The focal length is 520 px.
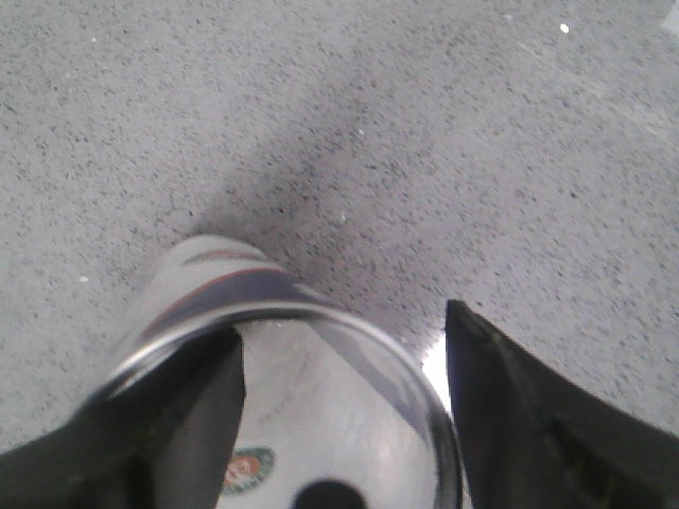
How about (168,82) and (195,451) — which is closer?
(195,451)

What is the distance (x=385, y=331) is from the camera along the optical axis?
29.3 centimetres

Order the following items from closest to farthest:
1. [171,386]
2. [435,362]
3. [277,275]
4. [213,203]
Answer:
[171,386], [277,275], [435,362], [213,203]

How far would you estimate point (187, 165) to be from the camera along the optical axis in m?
0.32

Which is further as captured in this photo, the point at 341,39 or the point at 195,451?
the point at 341,39

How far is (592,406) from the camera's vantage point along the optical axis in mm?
79

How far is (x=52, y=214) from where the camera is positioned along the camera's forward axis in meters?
0.32

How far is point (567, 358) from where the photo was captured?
292mm

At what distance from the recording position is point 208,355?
97 millimetres

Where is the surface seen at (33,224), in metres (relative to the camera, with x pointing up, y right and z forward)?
(0.004, -0.186, 0.318)

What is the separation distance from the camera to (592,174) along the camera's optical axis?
1.017ft

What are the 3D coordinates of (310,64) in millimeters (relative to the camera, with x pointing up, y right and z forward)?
(106, -19, 330)

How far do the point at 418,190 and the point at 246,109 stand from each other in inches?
4.66

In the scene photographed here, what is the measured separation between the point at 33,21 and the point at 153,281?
0.652 ft

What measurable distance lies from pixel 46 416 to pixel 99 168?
0.482ft

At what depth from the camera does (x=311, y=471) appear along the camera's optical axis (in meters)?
0.16

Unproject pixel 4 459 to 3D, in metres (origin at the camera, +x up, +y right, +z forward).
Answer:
(-0.028, -0.041, 0.063)

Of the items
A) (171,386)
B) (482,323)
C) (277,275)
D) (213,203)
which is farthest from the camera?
(213,203)

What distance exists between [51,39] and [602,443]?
0.38m

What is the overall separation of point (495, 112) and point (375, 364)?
21.1cm

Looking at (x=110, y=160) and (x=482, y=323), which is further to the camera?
(x=110, y=160)

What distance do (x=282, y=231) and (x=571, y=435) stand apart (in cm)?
25.1

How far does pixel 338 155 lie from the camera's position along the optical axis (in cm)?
31.8
